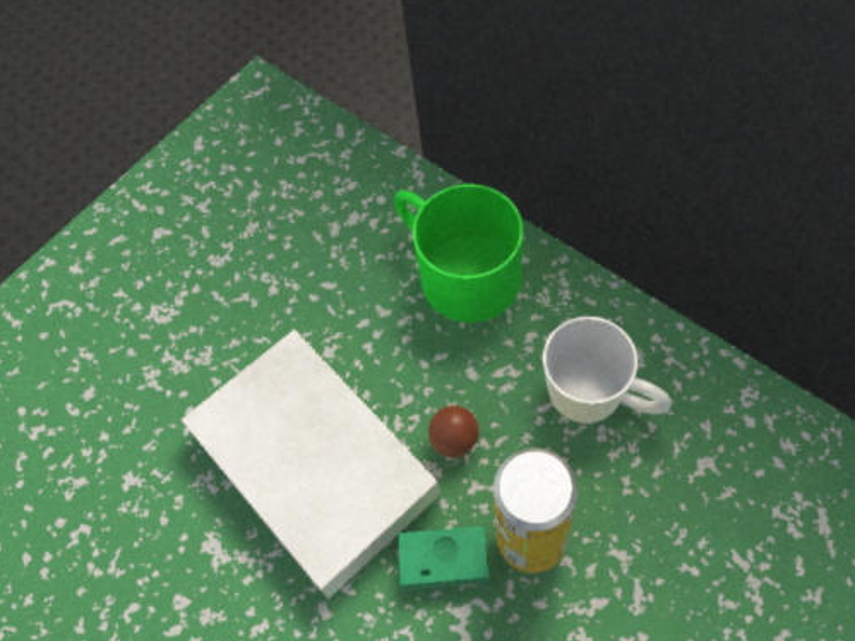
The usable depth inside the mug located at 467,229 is 7.6 centimeters.
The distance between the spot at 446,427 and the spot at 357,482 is 7.8 centimeters.
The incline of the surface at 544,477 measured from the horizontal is 0°.
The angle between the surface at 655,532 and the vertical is 90°.
